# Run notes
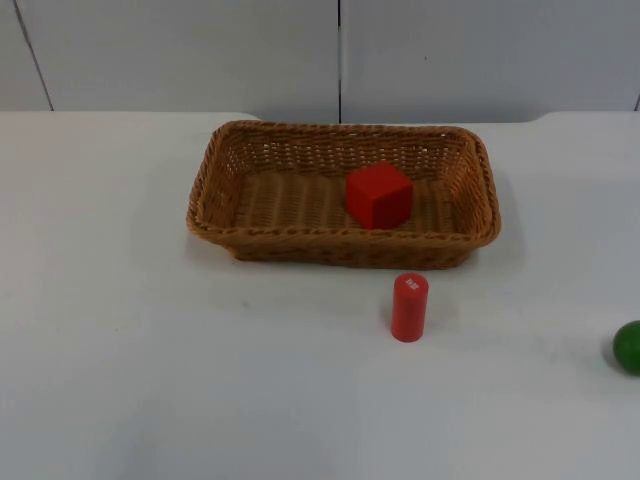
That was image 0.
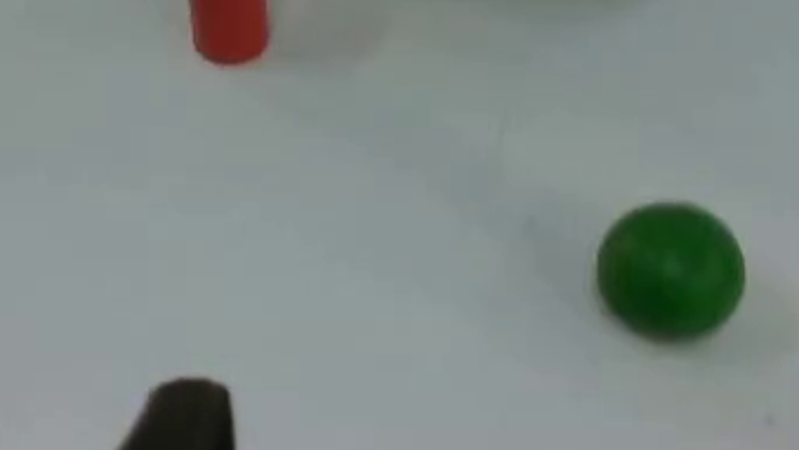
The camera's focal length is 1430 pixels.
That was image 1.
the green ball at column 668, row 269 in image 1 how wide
Roughly 0.044 meters.
